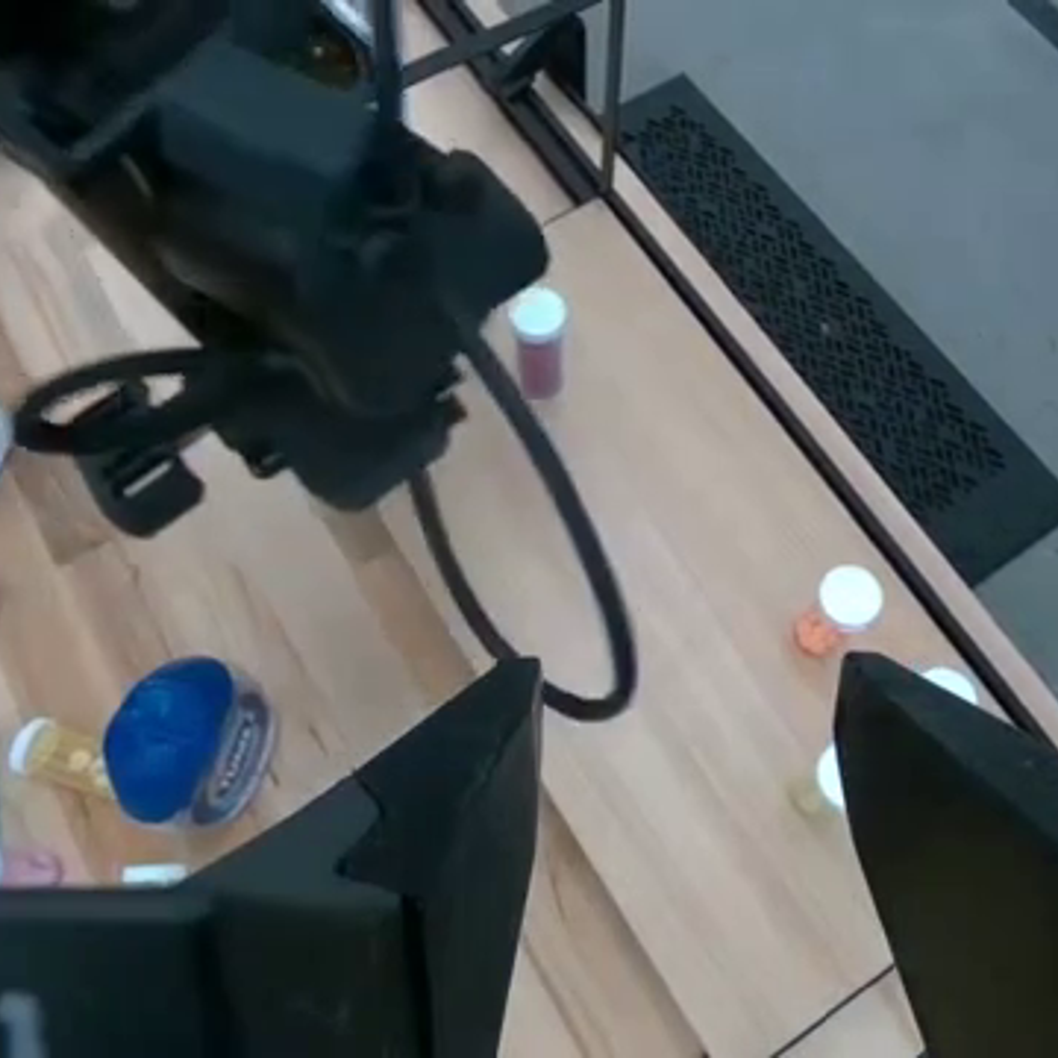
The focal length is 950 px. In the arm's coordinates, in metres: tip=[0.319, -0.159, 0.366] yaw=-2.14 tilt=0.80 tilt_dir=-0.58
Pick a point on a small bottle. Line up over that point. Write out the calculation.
Small bottle: at (847, 603)
Where the gripper would land: (614, 906)
Error right in the picture ≈ 0.097 m
Error up in the picture ≈ 0.116 m
Picture right, in the arm's axes = (cos(yaw), sin(yaw)) = (cos(-2.14), sin(-2.14)) = (-0.539, -0.842)
Picture up, in the arm's axes = (-sin(yaw), cos(yaw)) = (0.842, -0.539)
Move = error right × picture right + error up × picture up = 0.097 × (-0.539, -0.842) + 0.116 × (0.842, -0.539) = (0.045, -0.144) m
Target = tip + move = (0.319, -0.159) + (0.045, -0.144) = (0.364, -0.303) m
Distance to move = √(0.045² + (-0.144)²) = 0.151 m
Lined up already (within 0.02 m)? 0.151 ≥ 0.02, so no
